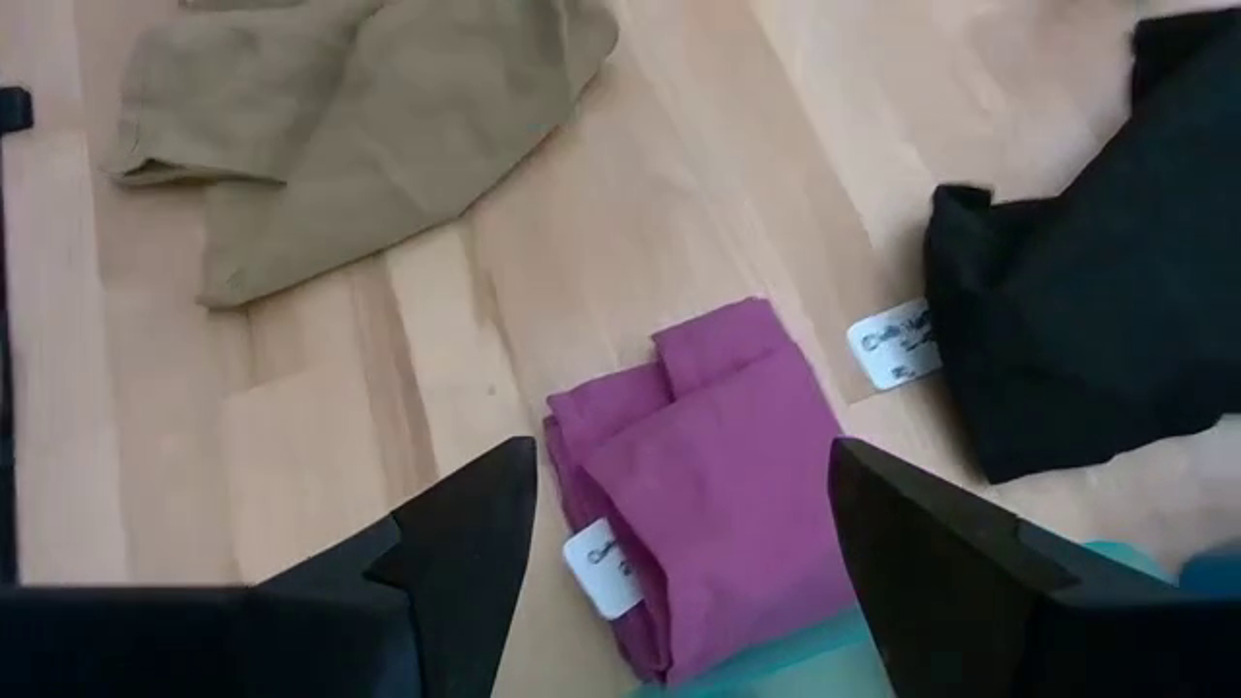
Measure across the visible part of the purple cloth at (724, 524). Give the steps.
Real size ≈ 12.1 cm
Opposite edges: (657, 360), (771, 638)
Size in the image = √((771 − 657)² + (638 − 360)²) = 300 px
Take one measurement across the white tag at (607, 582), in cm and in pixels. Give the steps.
Real size ≈ 3.5 cm
Opposite edges: (582, 530), (623, 614)
Size in the image = √((623 − 582)² + (614 − 530)²) = 93 px
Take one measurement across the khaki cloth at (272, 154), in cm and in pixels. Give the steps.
Real size ≈ 21.6 cm
Opposite edges: (111, 154), (526, 154)
Size in the image = 526 − 111 = 415 px
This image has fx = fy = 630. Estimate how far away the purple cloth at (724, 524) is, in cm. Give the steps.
Distance from the camera = focal length × real size / size in the image = 630 × 12.1 / 300 = 25.4 cm
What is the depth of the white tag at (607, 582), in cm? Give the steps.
Distance from the camera = focal length × real size / size in the image = 630 × 3.5 / 93 = 23.7 cm
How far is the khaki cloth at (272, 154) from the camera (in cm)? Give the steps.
Distance from the camera = focal length × real size / size in the image = 630 × 21.6 / 415 = 32.8 cm
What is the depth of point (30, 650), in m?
0.036
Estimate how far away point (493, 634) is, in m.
0.082
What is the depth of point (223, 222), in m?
0.316
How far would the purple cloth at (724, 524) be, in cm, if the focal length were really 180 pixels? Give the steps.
Distance from the camera = focal length × real size / size in the image = 180 × 12.1 / 300 = 7.3 cm
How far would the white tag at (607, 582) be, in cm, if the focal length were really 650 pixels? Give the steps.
Distance from the camera = focal length × real size / size in the image = 650 × 3.5 / 93 = 24.5 cm
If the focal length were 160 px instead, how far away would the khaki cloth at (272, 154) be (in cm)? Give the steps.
Distance from the camera = focal length × real size / size in the image = 160 × 21.6 / 415 = 8.3 cm
